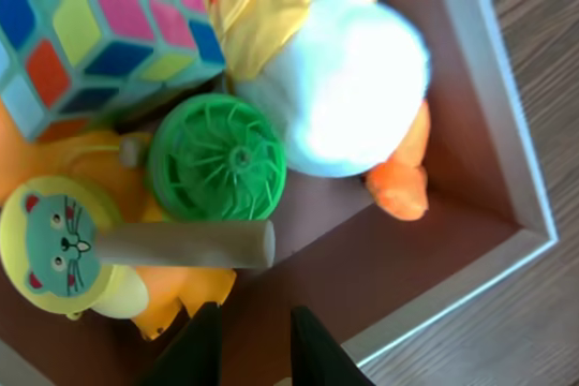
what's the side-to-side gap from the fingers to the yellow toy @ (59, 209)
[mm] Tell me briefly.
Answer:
71 mm left, approximately.
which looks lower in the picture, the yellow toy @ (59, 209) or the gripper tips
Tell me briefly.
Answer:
The gripper tips are lower in the picture.
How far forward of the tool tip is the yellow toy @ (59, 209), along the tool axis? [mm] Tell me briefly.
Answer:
38 mm or so.
